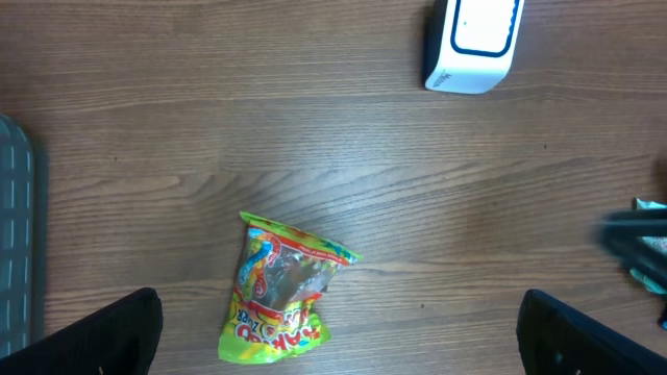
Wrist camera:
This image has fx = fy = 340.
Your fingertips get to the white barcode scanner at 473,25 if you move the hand fifteen centimetres to the right, seven centimetres up and thirty-five centimetres forward.
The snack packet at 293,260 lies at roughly thirty-seven centimetres from the camera.
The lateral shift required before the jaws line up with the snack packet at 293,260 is five centimetres to the left.
